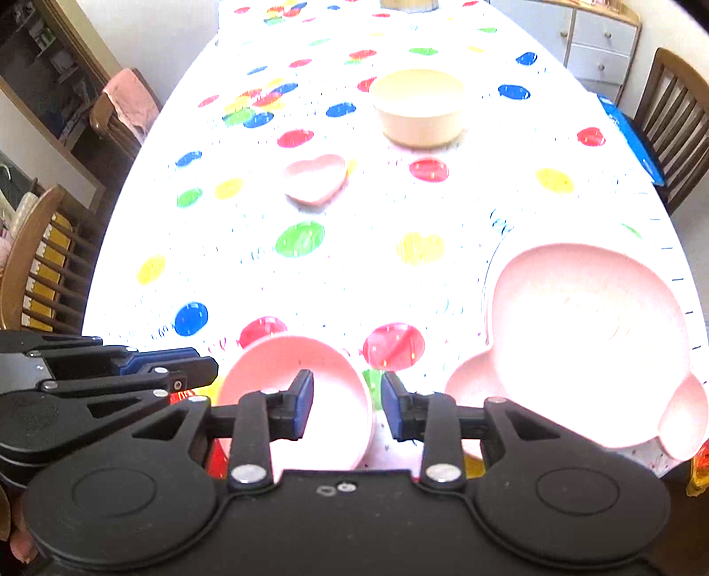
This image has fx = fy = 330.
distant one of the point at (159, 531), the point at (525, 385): the point at (525, 385)
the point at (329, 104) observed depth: 40.4 centimetres
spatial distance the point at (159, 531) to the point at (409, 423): 7.4 centimetres
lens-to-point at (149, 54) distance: 81.2 centimetres
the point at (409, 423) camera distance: 9.3 centimetres
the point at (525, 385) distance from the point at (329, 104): 41.9 centimetres
